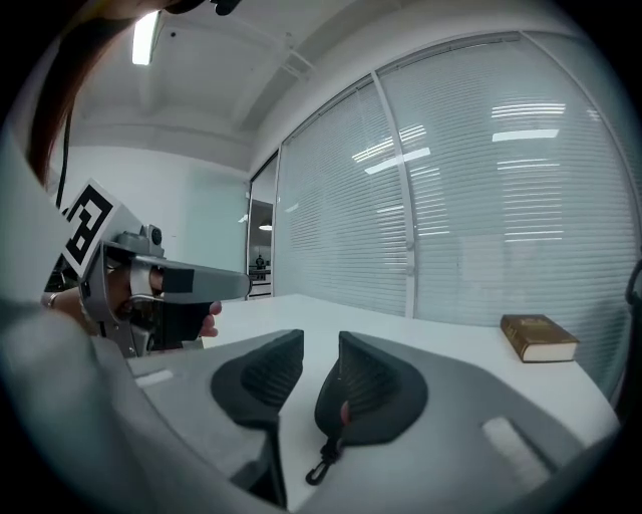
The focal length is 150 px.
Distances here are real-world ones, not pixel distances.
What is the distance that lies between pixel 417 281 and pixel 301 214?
2.789ft

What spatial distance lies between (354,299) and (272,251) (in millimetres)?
895

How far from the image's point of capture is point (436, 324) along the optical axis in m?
0.427

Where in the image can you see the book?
(538, 339)

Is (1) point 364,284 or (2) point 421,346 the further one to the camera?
(1) point 364,284

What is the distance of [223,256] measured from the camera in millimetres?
1782

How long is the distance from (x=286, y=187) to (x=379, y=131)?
86.2 cm

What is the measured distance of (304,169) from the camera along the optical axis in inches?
42.70

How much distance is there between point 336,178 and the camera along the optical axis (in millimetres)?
855

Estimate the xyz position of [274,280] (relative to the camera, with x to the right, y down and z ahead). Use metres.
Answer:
(-0.424, 0.227, 1.291)

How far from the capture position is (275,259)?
1.292 metres

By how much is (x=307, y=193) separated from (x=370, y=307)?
0.850 meters

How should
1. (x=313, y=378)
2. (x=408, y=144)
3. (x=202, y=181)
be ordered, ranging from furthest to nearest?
(x=202, y=181) → (x=408, y=144) → (x=313, y=378)

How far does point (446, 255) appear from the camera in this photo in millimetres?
455

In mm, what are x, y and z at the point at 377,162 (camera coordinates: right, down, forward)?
(276, -465, 664)

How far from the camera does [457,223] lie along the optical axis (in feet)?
1.403

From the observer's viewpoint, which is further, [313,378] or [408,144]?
[408,144]

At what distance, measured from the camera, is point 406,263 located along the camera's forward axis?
56.4 cm
